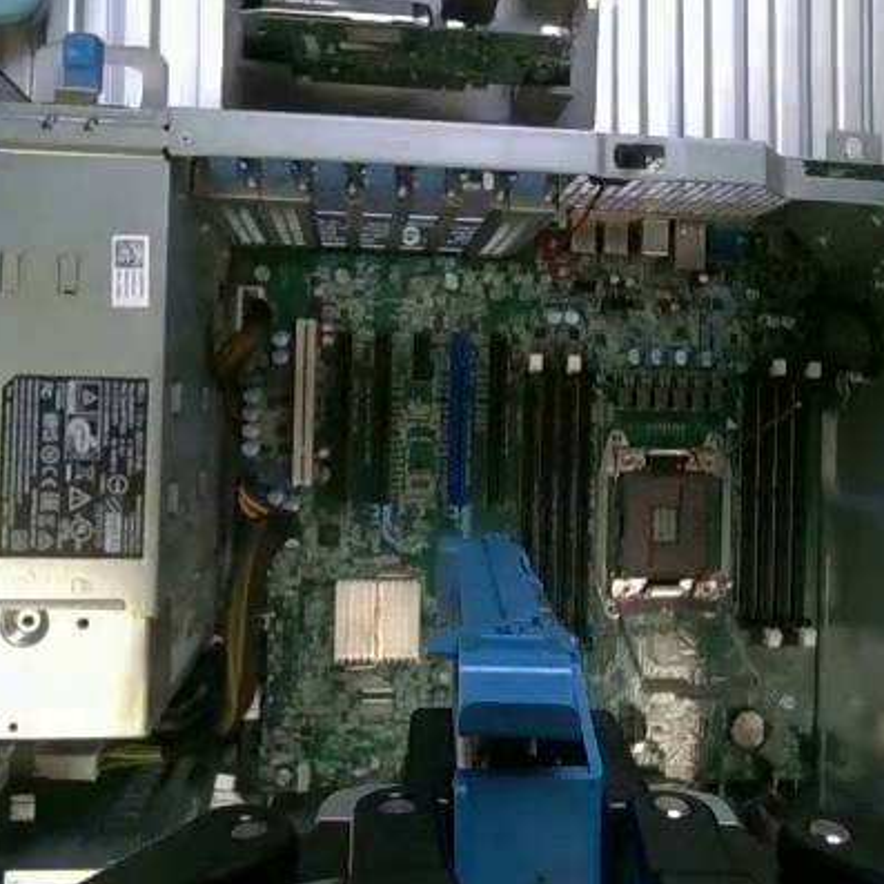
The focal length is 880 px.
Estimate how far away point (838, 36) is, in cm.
52.2
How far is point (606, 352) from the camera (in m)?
0.482
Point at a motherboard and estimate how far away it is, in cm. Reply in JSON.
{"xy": [591, 397], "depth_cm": 48.0}
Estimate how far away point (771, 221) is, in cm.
44.0
